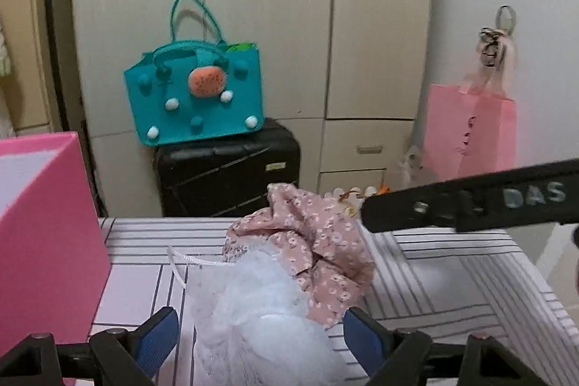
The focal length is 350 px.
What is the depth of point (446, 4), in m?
0.777
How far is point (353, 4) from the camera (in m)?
0.799
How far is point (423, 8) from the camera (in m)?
0.819
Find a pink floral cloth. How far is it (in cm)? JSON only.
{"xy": [321, 244], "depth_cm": 23.1}
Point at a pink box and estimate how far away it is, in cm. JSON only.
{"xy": [39, 269], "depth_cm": 14.5}
